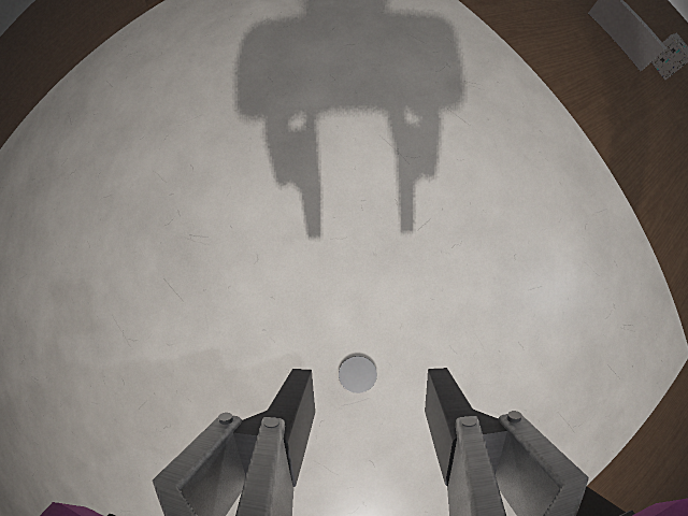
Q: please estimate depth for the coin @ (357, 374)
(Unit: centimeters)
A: 19.6 cm, roughly.
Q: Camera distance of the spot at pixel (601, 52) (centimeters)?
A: Estimated at 105.0 cm.
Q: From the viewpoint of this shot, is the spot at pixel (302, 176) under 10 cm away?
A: No.
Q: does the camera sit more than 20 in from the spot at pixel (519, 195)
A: No.
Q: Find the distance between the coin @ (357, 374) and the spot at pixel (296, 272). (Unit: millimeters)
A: About 78 mm.
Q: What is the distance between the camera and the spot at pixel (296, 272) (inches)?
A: Roughly 8.3 in from the viewpoint.
